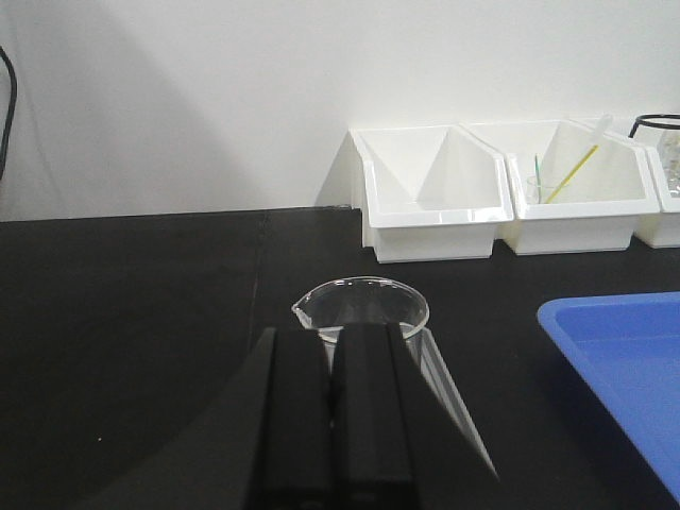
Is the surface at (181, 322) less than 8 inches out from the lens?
no

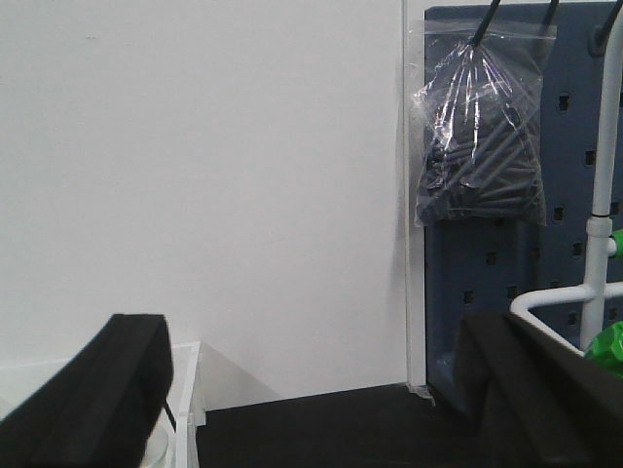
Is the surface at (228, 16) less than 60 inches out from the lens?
yes

